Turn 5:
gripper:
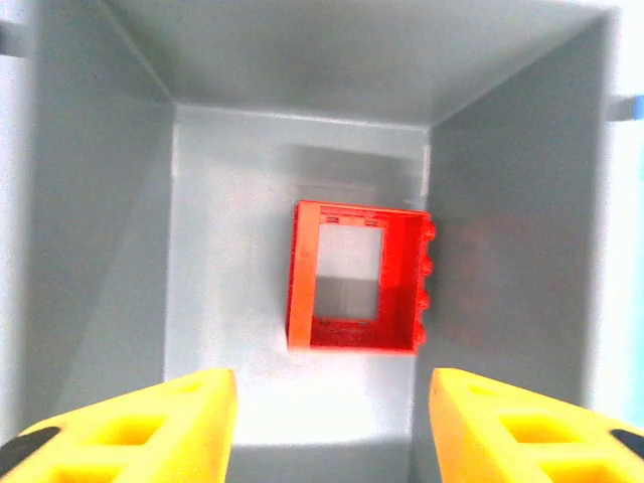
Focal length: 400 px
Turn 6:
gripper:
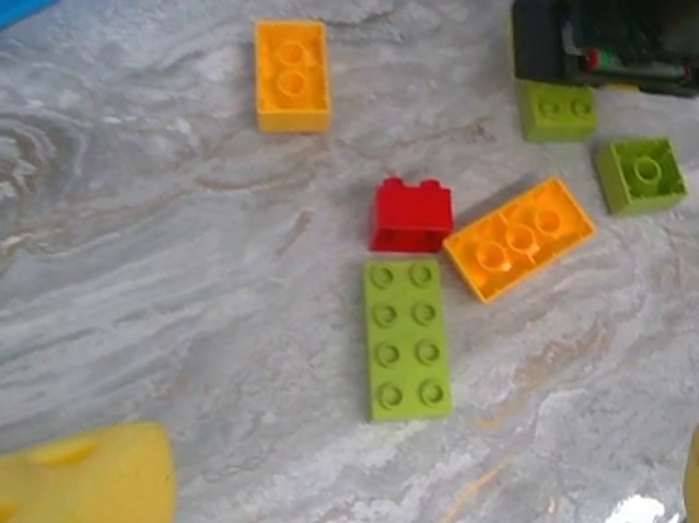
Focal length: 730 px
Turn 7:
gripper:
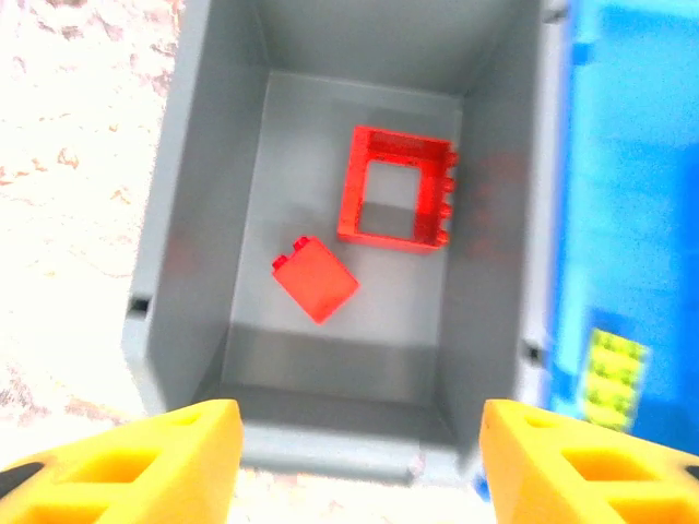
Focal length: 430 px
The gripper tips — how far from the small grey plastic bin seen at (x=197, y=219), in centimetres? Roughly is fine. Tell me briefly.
Roughly 12 cm.

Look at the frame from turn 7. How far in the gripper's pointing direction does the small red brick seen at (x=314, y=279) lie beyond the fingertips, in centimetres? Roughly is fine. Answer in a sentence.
It's 14 cm.

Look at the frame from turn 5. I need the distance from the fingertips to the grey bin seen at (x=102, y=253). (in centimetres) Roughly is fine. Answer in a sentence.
The gap is 8 cm.

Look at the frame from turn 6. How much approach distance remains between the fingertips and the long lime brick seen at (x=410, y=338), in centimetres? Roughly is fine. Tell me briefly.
About 17 cm.

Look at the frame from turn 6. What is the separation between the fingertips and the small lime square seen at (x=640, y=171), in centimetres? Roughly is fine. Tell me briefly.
Looks like 28 cm.

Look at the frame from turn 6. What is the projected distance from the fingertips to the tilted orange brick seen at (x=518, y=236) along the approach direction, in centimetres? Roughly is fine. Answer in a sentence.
It's 21 cm.

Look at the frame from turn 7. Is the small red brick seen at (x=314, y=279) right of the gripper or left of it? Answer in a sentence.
I'm going with left.

